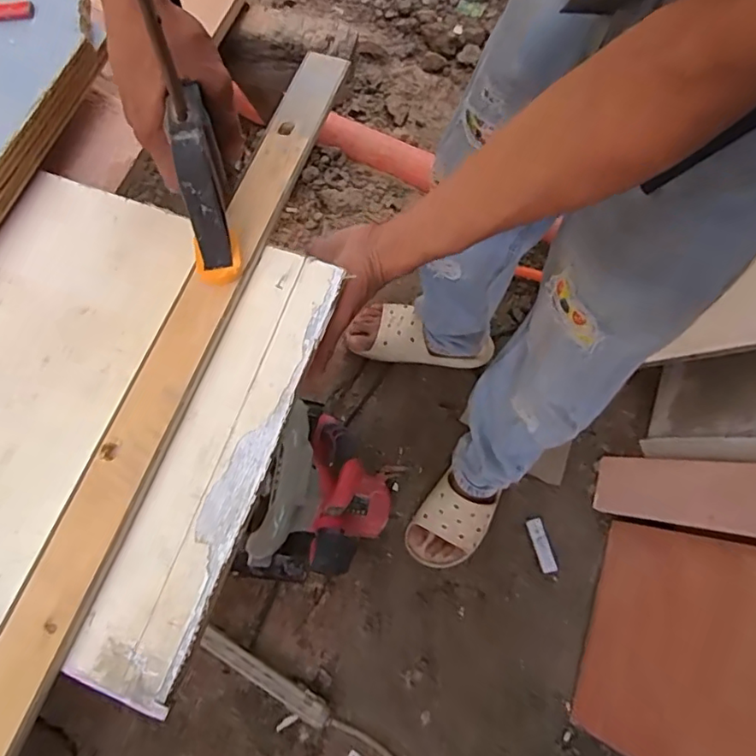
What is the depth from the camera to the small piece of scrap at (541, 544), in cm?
92.1
